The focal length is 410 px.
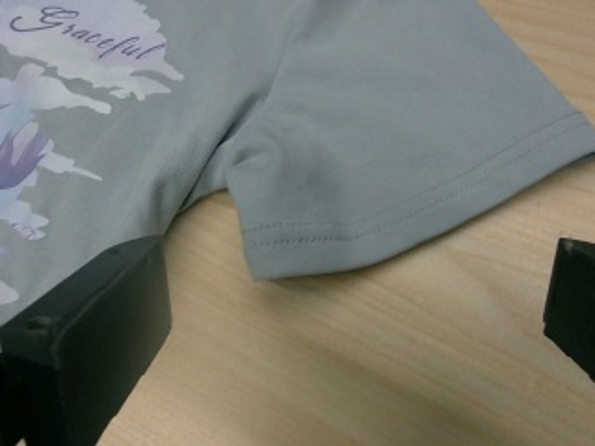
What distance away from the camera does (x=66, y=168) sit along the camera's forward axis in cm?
17.2

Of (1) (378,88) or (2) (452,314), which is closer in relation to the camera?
(2) (452,314)

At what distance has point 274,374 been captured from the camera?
0.442ft

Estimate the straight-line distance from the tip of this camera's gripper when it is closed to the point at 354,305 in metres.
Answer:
0.04

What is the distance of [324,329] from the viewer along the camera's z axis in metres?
0.14

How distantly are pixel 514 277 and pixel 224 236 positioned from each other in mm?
106

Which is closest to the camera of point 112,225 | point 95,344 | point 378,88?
point 95,344

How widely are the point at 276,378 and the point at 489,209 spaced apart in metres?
0.10

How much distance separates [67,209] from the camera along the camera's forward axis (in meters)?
0.16

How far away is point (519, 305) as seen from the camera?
0.13m

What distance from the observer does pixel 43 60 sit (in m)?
0.21

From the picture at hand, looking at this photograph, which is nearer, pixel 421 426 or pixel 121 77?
pixel 421 426

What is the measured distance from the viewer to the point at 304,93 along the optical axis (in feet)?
0.59

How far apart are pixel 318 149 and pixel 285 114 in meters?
0.02

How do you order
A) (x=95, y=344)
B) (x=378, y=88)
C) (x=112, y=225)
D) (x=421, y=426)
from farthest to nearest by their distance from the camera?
(x=378, y=88)
(x=112, y=225)
(x=421, y=426)
(x=95, y=344)

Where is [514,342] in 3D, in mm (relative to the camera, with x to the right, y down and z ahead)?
(70, 39, 126)

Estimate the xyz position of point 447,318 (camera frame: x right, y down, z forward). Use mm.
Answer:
(50, 32, 133)

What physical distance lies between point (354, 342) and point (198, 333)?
5.5 centimetres

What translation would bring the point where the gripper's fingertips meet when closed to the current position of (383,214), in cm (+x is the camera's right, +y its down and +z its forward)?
(1.8, -1.0, 4.0)

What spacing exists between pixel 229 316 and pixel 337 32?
141 millimetres

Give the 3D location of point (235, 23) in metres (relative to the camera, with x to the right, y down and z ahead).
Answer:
(-0.031, -0.101, 0.206)

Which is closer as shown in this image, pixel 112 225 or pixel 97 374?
pixel 97 374

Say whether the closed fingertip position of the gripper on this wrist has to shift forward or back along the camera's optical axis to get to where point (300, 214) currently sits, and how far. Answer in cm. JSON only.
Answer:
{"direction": "forward", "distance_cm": 2.6}

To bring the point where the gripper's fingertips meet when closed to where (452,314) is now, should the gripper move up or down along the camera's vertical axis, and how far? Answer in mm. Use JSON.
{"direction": "down", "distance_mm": 24}

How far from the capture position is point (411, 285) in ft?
0.46

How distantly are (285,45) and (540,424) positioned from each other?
18.3cm

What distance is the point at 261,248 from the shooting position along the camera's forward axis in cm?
13.3
